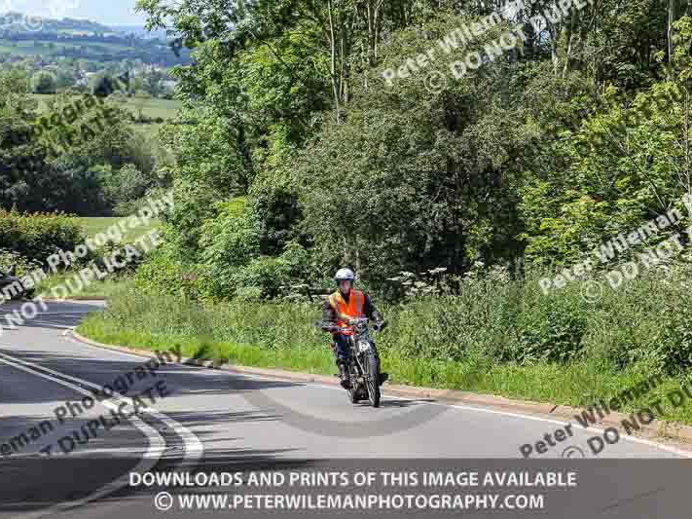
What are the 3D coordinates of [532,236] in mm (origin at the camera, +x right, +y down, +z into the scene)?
(6715, -839, 41896)

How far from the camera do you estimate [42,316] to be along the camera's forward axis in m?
58.8

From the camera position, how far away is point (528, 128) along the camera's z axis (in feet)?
126

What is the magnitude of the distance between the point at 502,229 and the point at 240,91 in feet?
61.6

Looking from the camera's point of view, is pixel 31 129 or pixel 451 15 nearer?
pixel 451 15

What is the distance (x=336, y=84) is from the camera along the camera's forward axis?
45378 mm

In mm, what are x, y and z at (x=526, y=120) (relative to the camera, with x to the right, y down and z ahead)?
(6224, -4811, 40306)

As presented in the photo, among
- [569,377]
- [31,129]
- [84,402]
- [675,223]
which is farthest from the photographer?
[31,129]

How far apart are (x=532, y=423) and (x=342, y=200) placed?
23.2 meters

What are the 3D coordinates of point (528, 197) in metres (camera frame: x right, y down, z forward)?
(6.20, -2.12, 39.74)

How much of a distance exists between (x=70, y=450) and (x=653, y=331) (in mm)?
8406

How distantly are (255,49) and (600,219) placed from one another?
20309 mm

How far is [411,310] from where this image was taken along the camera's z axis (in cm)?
2399

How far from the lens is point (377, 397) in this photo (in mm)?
16716

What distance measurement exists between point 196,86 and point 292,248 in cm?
1611

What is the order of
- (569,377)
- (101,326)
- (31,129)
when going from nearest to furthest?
1. (569,377)
2. (101,326)
3. (31,129)

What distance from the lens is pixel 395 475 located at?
33.2ft

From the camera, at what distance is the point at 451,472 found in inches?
402

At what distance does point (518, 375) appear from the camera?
18.0 metres

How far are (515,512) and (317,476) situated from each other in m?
2.27

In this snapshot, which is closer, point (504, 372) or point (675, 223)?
point (504, 372)

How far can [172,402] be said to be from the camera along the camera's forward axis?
19.0 metres

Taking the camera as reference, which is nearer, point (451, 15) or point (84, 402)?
point (84, 402)
